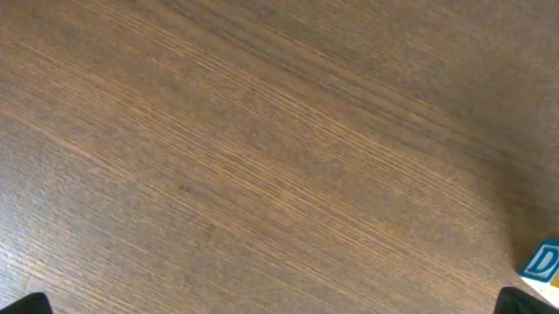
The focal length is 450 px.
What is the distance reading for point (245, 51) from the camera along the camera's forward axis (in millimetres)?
288

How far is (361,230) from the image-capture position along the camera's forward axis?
0.279 metres

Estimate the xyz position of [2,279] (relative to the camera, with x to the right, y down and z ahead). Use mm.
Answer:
(-167, 74, 264)

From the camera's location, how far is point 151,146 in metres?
0.278

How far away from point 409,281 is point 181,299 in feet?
0.464

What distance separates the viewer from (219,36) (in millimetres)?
288

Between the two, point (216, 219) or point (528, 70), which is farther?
point (528, 70)

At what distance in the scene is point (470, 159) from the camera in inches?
11.34

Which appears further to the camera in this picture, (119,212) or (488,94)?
(488,94)

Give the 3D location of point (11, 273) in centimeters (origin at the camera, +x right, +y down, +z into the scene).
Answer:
(-16.2, 7.1, 26.4)

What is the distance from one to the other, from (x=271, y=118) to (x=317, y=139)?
3.3 centimetres

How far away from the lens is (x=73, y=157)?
0.274 meters

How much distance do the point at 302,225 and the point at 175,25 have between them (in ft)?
0.502

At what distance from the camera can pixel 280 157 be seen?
281 mm

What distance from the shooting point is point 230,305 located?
0.270 meters

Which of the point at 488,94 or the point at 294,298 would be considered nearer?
the point at 294,298

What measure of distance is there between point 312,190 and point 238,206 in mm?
47

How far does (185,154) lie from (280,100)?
0.070 meters

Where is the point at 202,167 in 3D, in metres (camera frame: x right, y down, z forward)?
(-0.048, 0.006, 0.278)

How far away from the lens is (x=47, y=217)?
269 millimetres
